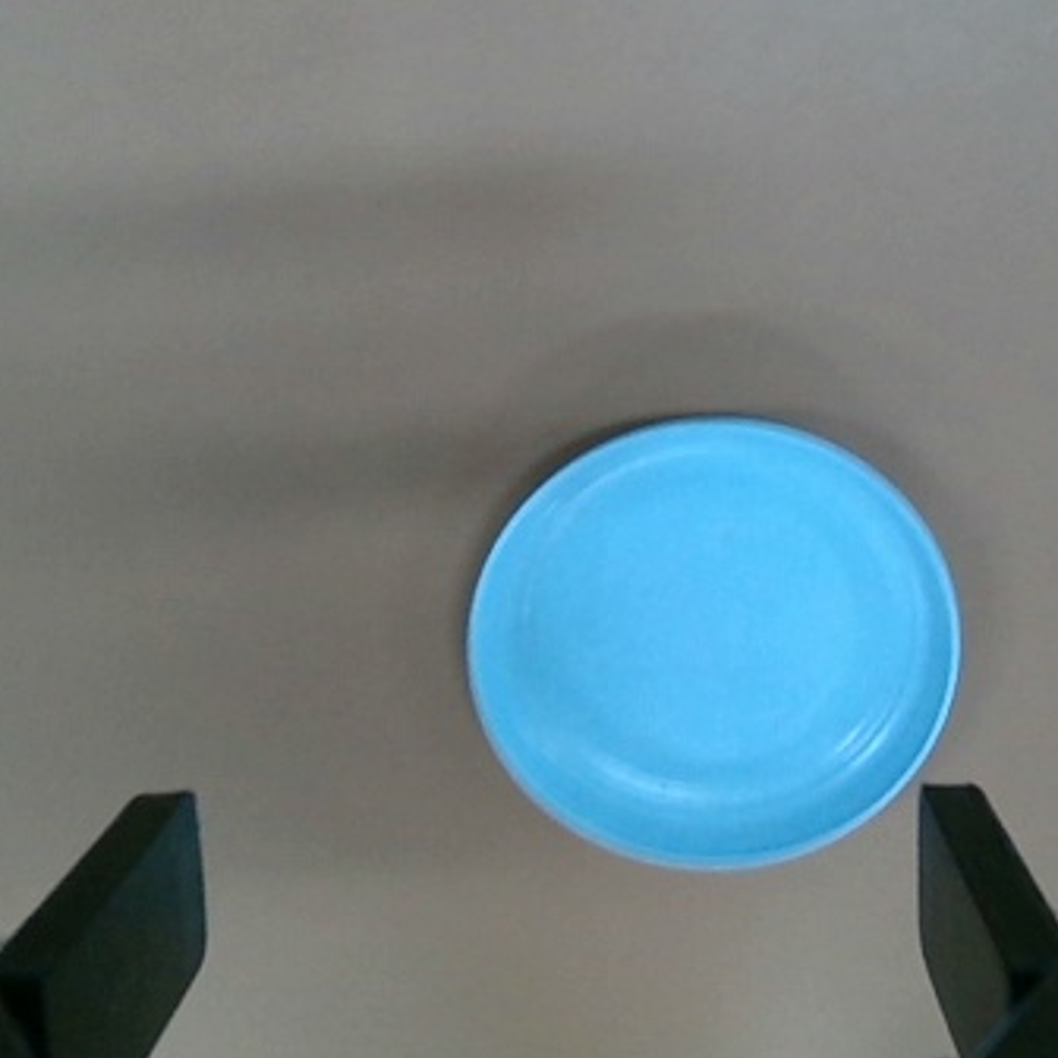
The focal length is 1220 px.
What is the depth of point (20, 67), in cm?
46.6
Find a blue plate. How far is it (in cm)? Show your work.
Pixel: (713, 637)
Edges: (470, 643), (958, 643)
Size in pixels = 958 - 470 = 488 px
Real size: about 19.7 cm
Depth = focal length * real size / size in pixels = 1220 * 19.7 / 488 = 49.2 cm
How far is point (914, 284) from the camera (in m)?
0.477
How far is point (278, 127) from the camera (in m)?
0.470
